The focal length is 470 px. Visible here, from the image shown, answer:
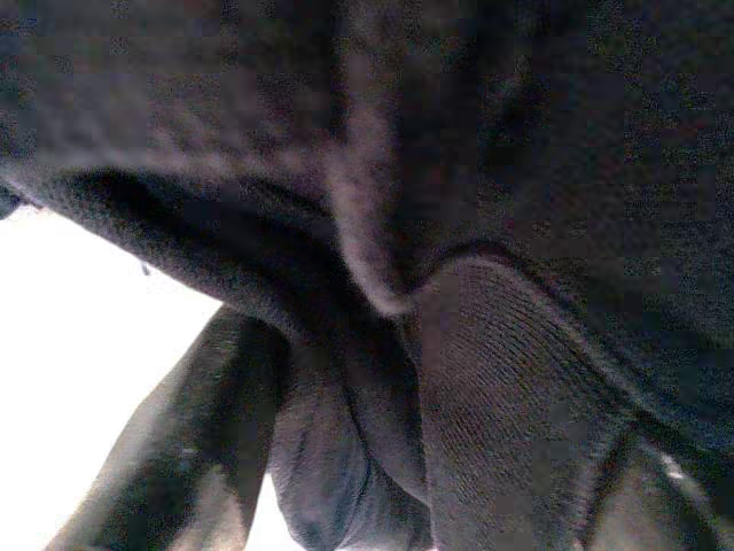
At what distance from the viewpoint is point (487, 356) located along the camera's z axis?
0.248 feet

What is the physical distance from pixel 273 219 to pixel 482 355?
0.131 feet

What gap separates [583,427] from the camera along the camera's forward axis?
6.8 cm

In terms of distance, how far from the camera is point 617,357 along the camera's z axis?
2.39 inches

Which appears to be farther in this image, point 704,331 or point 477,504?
point 477,504

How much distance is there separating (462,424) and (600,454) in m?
0.025

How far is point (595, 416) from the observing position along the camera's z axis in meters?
0.066

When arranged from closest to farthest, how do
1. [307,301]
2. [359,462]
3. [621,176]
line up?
1. [621,176]
2. [307,301]
3. [359,462]

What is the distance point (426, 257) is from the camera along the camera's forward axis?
0.073m

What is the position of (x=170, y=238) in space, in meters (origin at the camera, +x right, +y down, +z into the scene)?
(-0.029, -0.005, 0.066)

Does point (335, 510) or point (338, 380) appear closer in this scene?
point (338, 380)

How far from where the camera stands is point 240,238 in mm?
71

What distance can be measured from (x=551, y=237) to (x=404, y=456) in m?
0.070

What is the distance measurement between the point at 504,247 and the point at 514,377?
22 millimetres

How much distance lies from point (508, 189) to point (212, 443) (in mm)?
51

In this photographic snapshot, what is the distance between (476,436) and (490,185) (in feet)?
0.155

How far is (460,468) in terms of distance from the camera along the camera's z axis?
0.091 meters

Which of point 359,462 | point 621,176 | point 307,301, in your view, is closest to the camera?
point 621,176

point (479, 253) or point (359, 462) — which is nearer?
point (479, 253)

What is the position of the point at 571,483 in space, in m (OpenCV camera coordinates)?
(0.031, 0.033, 0.073)

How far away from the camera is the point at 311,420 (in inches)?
3.72

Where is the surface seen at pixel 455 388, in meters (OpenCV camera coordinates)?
(0.015, 0.021, 0.084)

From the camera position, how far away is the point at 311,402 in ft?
0.299
